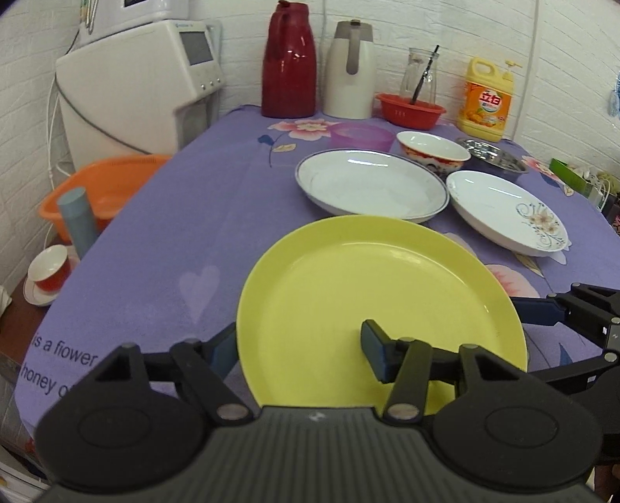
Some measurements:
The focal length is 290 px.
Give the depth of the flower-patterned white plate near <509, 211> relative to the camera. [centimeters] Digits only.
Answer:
33.4
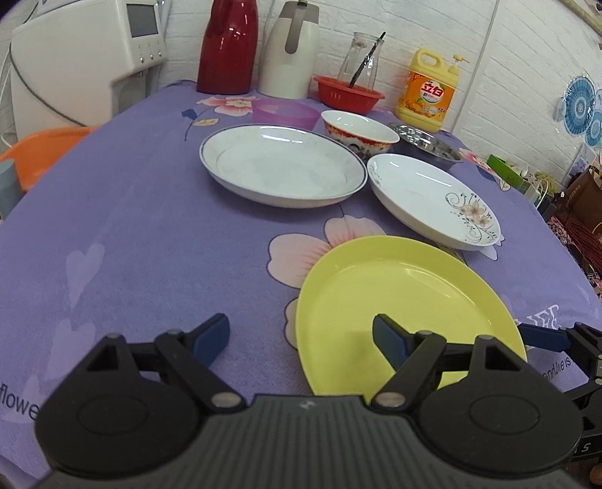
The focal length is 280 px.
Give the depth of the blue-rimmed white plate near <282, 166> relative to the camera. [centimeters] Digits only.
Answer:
30.1
